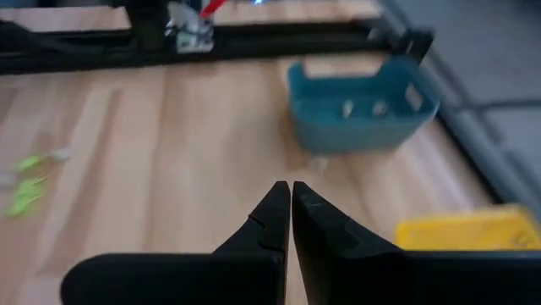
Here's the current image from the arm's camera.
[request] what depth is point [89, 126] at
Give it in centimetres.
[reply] Approximately 33.2 cm.
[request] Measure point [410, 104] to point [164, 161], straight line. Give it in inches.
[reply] 11.7 in or so.
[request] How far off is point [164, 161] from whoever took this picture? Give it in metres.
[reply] 0.307 m.
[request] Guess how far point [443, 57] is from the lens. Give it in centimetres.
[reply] Maybe 191.2 cm.
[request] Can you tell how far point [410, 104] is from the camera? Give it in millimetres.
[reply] Maybe 331 mm.
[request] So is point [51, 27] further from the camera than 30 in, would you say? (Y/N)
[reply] N
